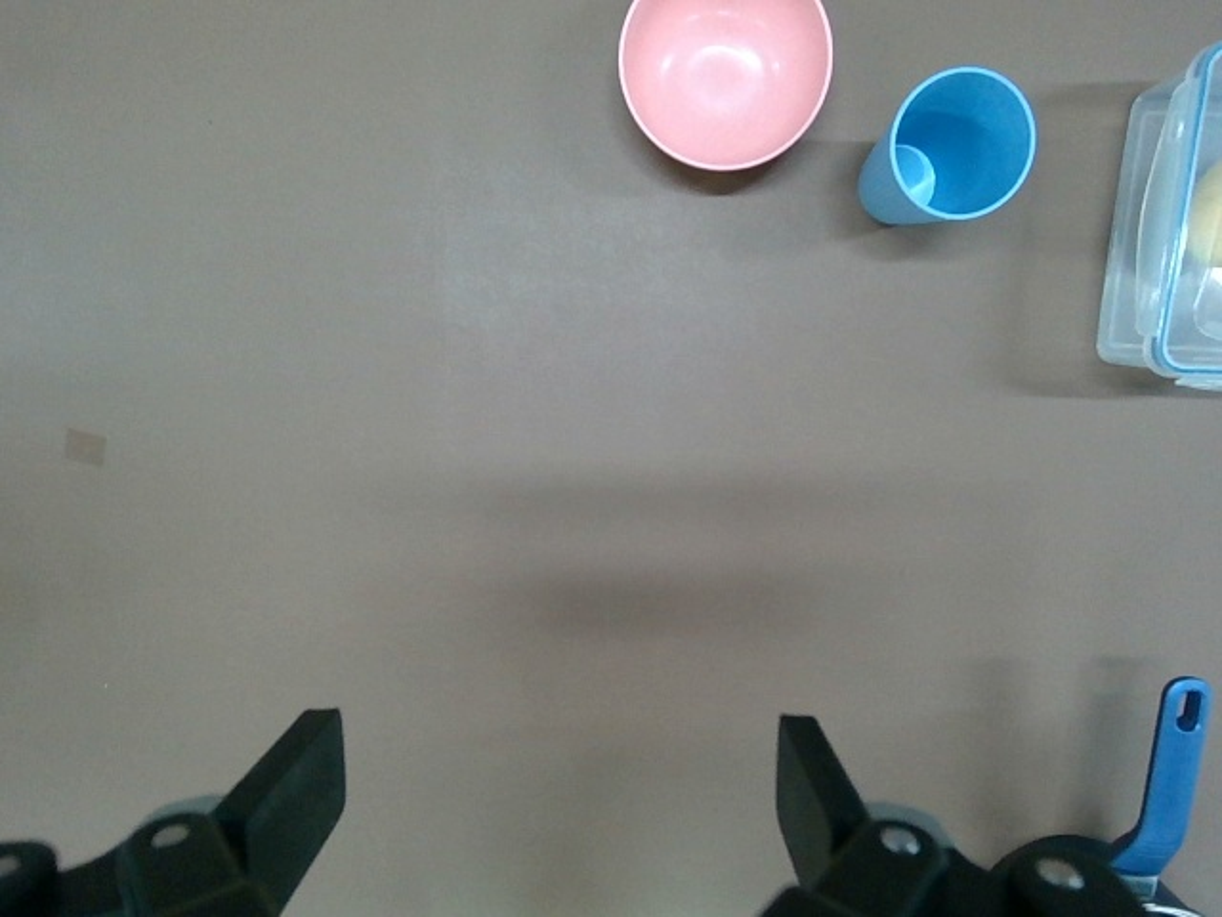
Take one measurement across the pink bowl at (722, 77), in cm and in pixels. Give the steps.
Real span ≈ 13.1 cm
Opposite edges: (621, 85), (827, 85)
Span in pixels = 827 - 621 = 206 px
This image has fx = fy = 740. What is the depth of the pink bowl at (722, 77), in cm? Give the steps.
Distance = focal length · real span / span in pixels = 740 · 13.1 / 206 = 47.1 cm
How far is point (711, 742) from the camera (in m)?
0.589
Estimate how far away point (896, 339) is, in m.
0.538
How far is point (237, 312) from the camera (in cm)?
54.3
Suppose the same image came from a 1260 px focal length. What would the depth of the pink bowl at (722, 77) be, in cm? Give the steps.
Distance = focal length · real span / span in pixels = 1260 · 13.1 / 206 = 80.1 cm
